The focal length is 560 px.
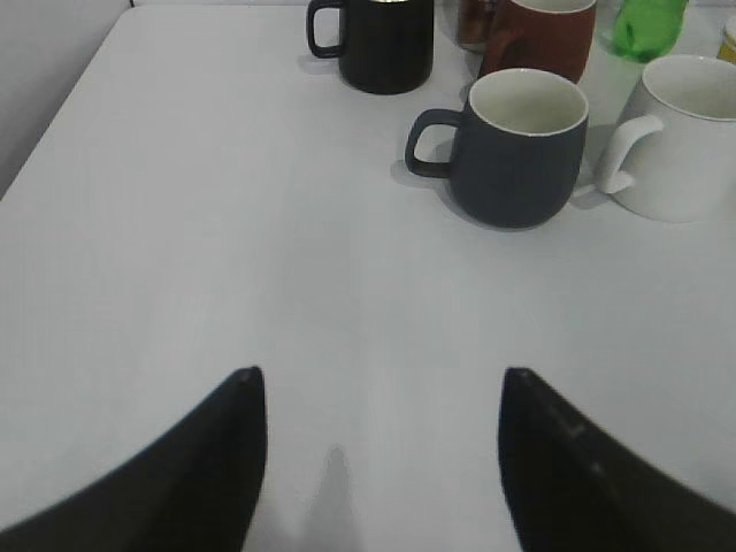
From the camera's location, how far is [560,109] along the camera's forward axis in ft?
1.26

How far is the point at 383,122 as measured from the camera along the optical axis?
49.1cm

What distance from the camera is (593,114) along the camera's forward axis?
498 mm

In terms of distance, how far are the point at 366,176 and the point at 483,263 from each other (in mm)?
121

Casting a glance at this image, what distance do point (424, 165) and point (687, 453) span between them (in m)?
0.24

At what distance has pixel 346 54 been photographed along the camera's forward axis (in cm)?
51.2

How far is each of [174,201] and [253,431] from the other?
34.3 cm

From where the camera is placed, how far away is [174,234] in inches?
15.73

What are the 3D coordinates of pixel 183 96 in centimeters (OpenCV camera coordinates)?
(-16.8, -14.6, 51.8)

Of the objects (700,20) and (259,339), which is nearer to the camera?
(259,339)

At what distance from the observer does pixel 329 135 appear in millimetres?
478

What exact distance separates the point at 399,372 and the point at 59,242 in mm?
254

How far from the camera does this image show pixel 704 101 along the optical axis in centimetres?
41.4

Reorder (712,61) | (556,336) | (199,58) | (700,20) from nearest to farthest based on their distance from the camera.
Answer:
(556,336) → (712,61) → (199,58) → (700,20)

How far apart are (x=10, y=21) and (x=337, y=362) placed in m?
0.42

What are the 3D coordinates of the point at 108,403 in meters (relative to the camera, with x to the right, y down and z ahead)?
(-0.142, 0.080, 0.312)

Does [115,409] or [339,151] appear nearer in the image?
[115,409]

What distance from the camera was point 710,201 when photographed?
0.39 m

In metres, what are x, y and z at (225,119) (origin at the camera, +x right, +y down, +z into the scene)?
(-0.124, -0.120, 0.494)

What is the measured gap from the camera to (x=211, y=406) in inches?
3.89

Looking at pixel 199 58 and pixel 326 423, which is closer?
pixel 326 423

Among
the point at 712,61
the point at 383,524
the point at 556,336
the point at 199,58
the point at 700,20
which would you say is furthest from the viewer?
the point at 700,20

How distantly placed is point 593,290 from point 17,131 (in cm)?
50.7
